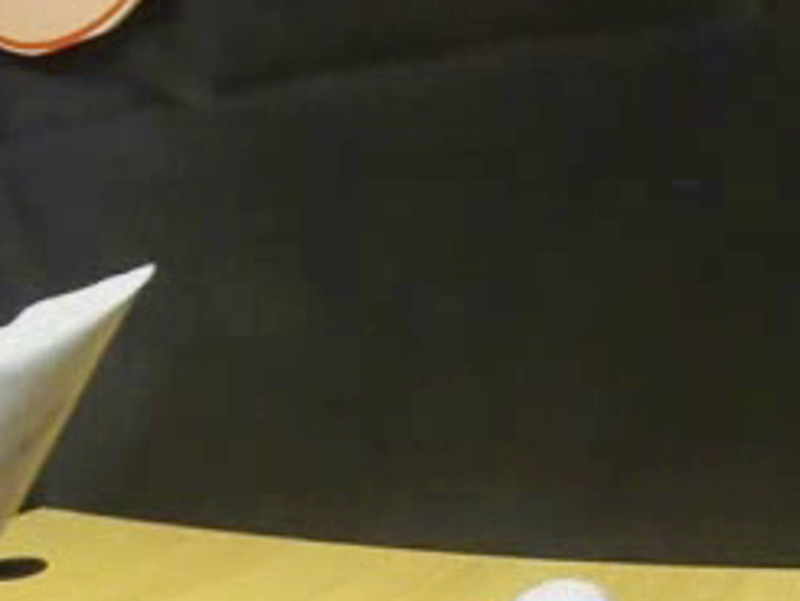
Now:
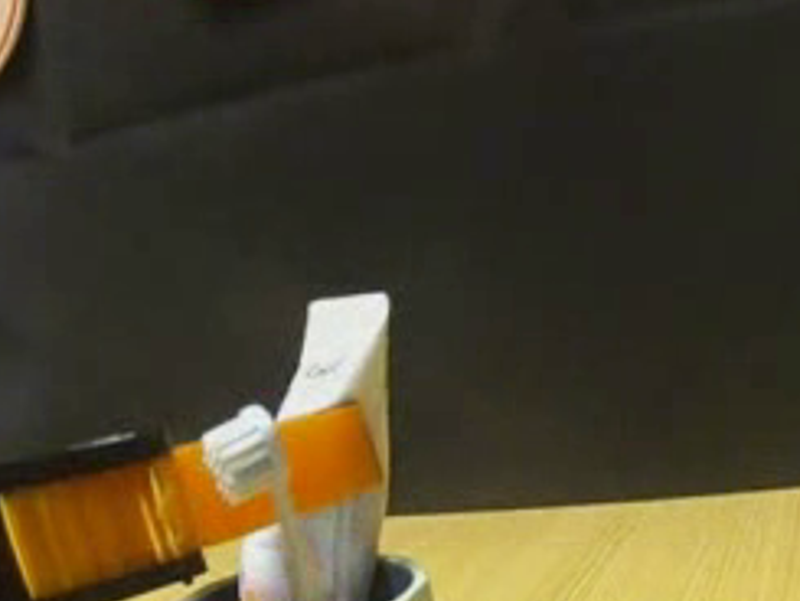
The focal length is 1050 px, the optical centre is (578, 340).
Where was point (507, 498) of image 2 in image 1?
[702, 552]
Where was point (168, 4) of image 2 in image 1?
out of view
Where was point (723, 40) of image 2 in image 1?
out of view
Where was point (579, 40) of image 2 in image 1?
out of view
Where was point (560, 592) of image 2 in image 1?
out of view
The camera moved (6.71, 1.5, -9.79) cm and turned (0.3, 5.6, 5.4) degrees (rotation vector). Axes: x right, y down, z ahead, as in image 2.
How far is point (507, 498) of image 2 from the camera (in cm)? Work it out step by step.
Same point in image 1: (702, 552)
Lens distortion: too large to triangulate
Depth ≈ 64.3 cm
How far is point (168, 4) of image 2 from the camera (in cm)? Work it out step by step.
Same point in image 1: out of view, so can't triangulate
Depth ≈ 58.6 cm
